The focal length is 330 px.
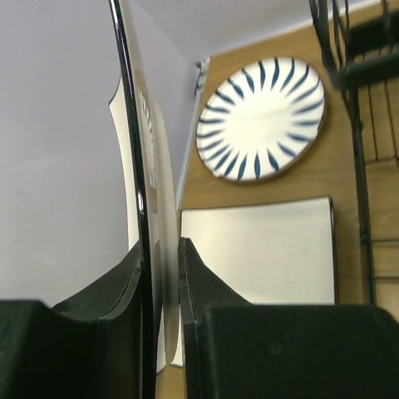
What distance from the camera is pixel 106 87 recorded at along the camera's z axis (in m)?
0.459

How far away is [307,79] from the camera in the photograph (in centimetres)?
46.3

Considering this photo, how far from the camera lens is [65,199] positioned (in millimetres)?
397

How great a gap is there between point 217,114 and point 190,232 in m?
0.201

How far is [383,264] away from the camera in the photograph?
328mm

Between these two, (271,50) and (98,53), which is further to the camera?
(271,50)

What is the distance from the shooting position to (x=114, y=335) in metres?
0.061

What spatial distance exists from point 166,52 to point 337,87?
0.462 metres

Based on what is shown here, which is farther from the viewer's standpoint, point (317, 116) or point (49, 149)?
point (317, 116)

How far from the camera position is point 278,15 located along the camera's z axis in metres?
0.514

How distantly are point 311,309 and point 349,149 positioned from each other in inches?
16.33

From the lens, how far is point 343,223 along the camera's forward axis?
1.250ft

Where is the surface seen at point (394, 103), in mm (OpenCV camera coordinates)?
(219, -108, 379)

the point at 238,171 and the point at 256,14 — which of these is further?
the point at 256,14

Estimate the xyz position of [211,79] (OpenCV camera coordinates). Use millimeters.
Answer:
(21, -215, 587)

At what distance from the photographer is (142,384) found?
0.328ft

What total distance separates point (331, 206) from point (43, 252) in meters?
0.338

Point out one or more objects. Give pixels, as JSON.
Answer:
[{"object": "square plate", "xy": [157, 167]}]
